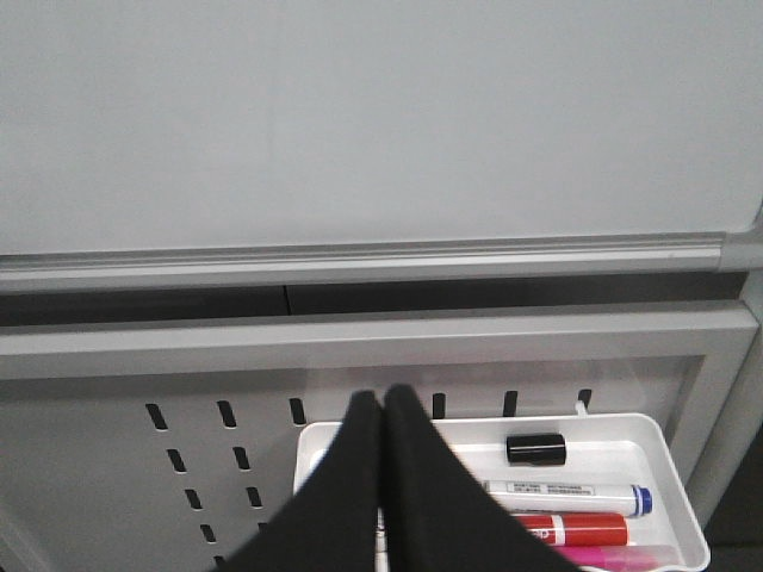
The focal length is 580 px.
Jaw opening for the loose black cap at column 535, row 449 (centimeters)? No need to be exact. I'd put it at 2 cm.
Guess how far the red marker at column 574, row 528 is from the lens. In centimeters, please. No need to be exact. Approximately 28 cm.
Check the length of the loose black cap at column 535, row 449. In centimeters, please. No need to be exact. It's about 3 cm long.
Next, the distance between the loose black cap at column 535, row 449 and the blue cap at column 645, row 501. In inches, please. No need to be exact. About 2 in, straight-line.
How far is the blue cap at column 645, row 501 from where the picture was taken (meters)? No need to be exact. Somewhere near 0.30 m.
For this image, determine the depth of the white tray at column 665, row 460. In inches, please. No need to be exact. Somewhere near 12 in.
